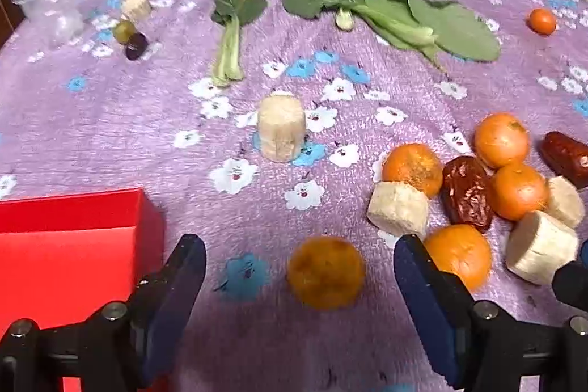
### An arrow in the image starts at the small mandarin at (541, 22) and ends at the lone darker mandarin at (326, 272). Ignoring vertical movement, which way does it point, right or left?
left

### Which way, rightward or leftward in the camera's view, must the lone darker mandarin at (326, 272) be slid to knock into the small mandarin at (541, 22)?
rightward

